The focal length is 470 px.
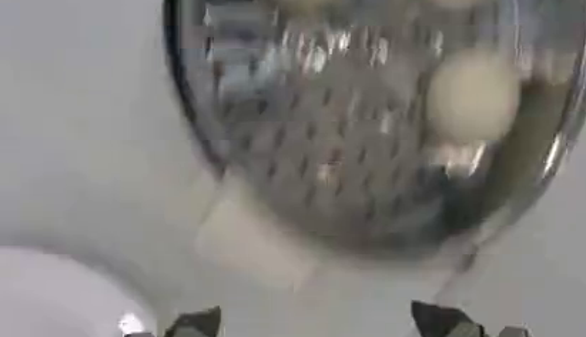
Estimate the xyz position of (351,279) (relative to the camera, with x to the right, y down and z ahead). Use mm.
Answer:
(67, 127, 528)

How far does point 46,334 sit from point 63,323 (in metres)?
0.018

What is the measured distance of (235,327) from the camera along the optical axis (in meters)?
0.485

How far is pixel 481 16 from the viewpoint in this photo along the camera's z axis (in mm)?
378

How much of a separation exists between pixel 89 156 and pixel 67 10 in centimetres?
12.5

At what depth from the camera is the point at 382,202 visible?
0.372m

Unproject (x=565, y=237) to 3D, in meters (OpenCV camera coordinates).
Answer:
(0.378, 0.096, 0.632)

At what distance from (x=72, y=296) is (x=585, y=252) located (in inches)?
25.60

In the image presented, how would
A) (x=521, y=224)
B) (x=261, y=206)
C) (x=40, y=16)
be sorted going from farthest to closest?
1. (x=521, y=224)
2. (x=40, y=16)
3. (x=261, y=206)

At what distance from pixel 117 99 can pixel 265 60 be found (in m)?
0.176

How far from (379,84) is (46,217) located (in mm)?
311

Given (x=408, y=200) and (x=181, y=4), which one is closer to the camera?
(x=181, y=4)

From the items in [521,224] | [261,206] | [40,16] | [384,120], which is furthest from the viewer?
[521,224]

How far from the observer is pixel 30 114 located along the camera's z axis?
1.327ft

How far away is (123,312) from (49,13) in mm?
269

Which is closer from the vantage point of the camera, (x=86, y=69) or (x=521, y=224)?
(x=86, y=69)

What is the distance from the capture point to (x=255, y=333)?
49.3cm

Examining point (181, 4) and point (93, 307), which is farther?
point (93, 307)

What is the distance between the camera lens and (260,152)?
330 mm

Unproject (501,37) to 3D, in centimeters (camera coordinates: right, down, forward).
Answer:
(17.1, -10.6, 38.6)

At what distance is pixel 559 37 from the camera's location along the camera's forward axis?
0.354 meters

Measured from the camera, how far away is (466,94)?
34.6cm

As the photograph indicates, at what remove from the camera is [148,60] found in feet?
1.427
